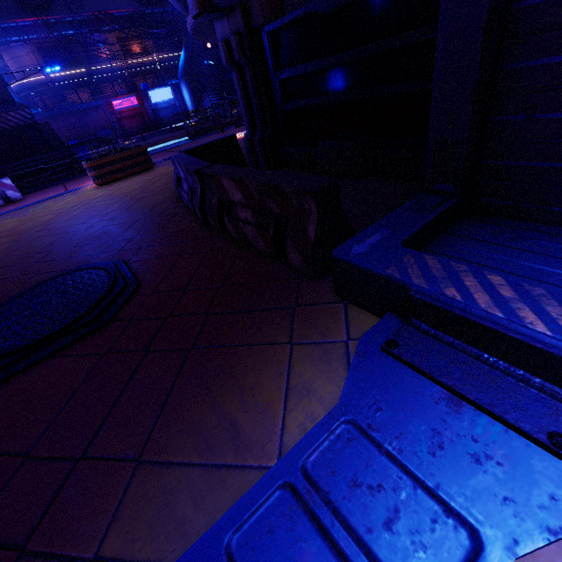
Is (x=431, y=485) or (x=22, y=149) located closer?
(x=431, y=485)

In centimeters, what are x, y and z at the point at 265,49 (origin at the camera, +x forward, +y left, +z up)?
(569, 31, 469)

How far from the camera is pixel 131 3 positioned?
68.3 ft

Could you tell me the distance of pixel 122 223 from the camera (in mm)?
5887

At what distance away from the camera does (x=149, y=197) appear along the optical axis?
728 centimetres

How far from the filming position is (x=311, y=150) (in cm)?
593

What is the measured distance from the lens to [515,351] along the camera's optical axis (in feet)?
4.77

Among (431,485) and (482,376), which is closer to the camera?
(431,485)

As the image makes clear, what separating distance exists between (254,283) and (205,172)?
81.3 inches

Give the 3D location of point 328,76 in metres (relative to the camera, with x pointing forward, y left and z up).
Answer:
(5.03, -0.86, 3.66)

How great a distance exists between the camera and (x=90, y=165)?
9.73 meters

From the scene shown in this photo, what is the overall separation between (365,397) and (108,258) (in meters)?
4.44

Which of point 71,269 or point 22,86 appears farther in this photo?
point 22,86

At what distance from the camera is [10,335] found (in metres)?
3.04

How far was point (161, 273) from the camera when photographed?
12.1 feet

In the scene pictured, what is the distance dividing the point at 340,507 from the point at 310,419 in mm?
482

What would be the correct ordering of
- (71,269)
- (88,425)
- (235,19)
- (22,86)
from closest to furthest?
(88,425)
(71,269)
(235,19)
(22,86)

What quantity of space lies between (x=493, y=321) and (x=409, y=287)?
0.49 m

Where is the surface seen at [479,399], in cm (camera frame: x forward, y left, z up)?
(144, -102, -61)

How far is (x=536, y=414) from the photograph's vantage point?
1.34 metres

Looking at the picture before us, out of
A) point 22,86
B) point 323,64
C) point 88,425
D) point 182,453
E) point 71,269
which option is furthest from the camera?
point 22,86

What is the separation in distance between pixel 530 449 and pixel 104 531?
214 cm

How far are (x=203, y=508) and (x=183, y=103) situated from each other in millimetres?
52079
